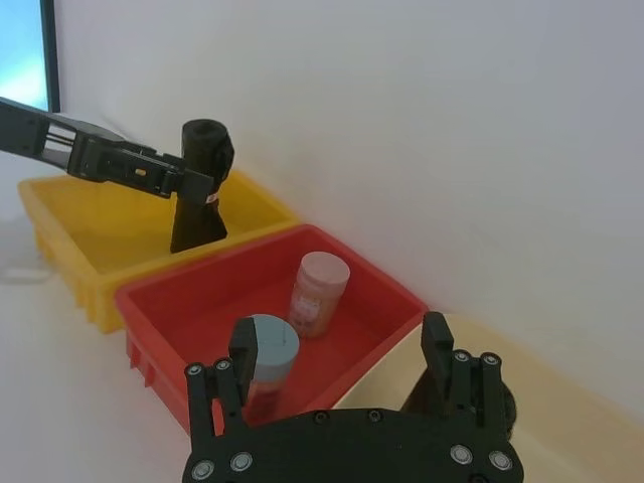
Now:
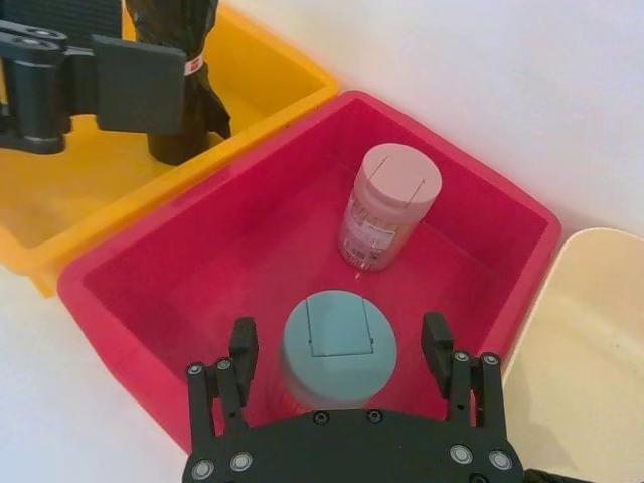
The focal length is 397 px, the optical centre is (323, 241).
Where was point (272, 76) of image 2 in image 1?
[257, 213]
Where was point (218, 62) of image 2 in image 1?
[224, 202]
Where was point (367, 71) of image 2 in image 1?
[318, 214]
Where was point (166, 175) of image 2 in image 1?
[183, 252]
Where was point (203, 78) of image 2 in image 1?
[215, 207]
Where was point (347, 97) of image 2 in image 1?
[303, 226]
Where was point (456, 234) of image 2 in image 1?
[369, 322]
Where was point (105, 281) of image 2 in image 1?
[136, 301]
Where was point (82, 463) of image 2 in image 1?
[87, 424]
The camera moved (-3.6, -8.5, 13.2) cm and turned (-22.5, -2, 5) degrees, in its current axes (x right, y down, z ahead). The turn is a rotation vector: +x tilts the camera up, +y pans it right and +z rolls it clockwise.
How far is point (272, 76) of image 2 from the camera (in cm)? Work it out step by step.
Match in image 1: (257, 213)
Lens distortion: small
With the camera's turn undone = (257, 213) rotated by (22.5, 2, -5) degrees = (255, 50)
Disparity in y = 50 - 76 = -26 px
Pixels from centre = 50 - 241 = -191 px
Depth = (focal length * move down - pixels from centre * move ahead) / disparity = (397 * (-8.5) - (-191) * 13.2) / (-26) = (-3374.5 - (-2521.2)) / (-26) = -853.3 / (-26) = 32.8 cm
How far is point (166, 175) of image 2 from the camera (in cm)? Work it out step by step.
Match in image 1: (183, 252)
Lens distortion: small
With the camera's turn undone = (183, 252) rotated by (22.5, 2, -5) degrees = (185, 103)
Disparity in y = 103 - 175 = -72 px
Pixels from centre = 103 - 241 = -138 px
Depth = (focal length * move down - pixels from centre * move ahead) / disparity = (397 * (-8.5) - (-138) * 13.2) / (-72) = (-3374.5 - (-1821.6)) / (-72) = -1552.9 / (-72) = 21.6 cm
